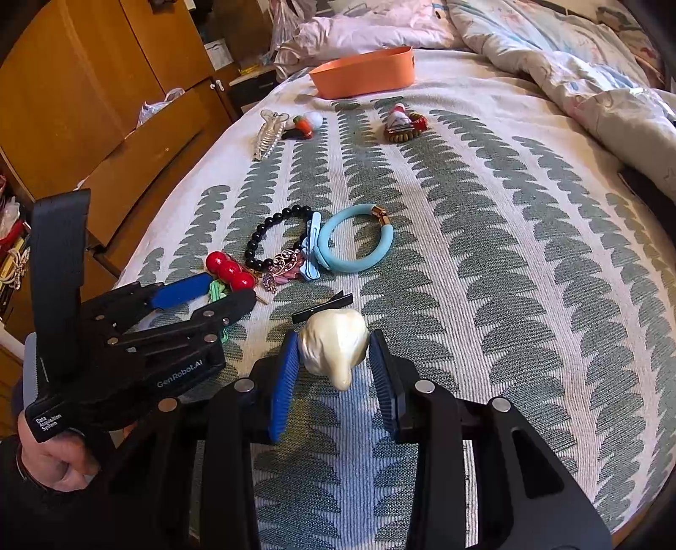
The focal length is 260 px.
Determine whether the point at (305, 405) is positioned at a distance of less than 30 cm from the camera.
Yes.
